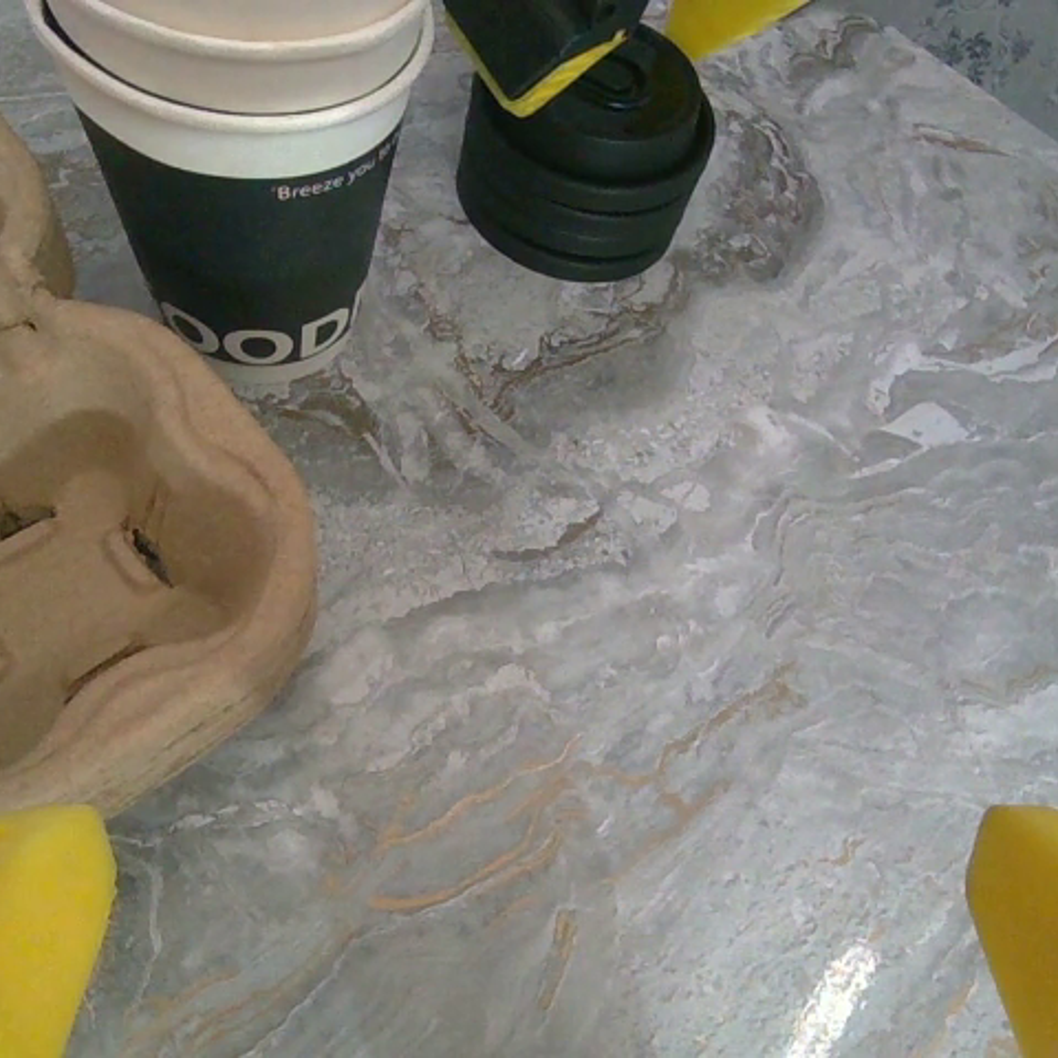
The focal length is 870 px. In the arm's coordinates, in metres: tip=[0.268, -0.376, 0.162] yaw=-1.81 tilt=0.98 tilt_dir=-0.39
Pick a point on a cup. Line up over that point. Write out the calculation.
Cup: at (230, 76)
Where the gripper would land: (415, 950)
Error right in the image ≈ -0.059 m
Error up in the image ≈ 0.147 m
Image right, in the arm's axes = (cos(yaw), sin(yaw)) = (cos(-1.81), sin(-1.81)) = (-0.237, -0.972)
Image up, in the arm's axes = (-sin(yaw), cos(yaw)) = (0.972, -0.237)
Move = error right · image right + error up · image up = -0.059 · (-0.237, -0.972) + 0.147 · (0.972, -0.237) = (0.157, 0.023) m
New position = tip + move = (0.268, -0.376) + (0.157, 0.023) = (0.425, -0.353) m
Length of the move = √(0.157² + 0.023²) = 0.159 m
Already lined up (within 0.02 m)? 0.159 ≥ 0.02, so no
